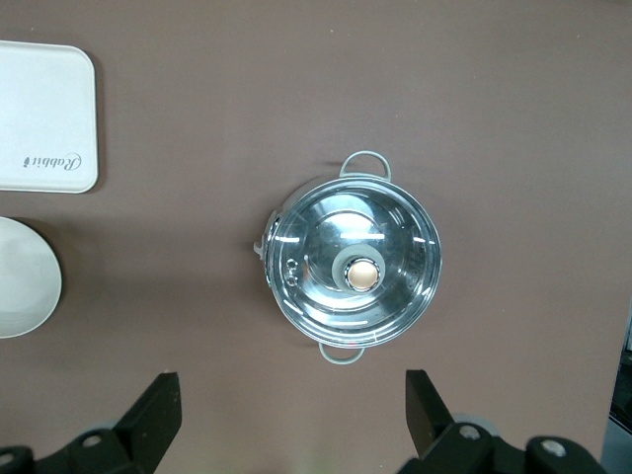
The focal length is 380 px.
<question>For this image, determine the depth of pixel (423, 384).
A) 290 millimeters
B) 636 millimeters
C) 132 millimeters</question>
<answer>C</answer>
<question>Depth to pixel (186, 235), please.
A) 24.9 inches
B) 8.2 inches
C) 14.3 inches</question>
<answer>A</answer>
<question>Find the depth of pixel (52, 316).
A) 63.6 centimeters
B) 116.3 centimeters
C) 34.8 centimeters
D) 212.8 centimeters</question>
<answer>A</answer>
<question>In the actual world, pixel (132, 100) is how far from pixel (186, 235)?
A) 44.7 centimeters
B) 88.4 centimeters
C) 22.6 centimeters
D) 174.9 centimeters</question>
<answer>C</answer>
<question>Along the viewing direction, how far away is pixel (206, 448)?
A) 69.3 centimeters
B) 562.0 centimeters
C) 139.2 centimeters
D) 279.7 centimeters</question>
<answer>A</answer>
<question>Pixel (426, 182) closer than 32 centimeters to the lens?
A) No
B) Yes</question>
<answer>A</answer>
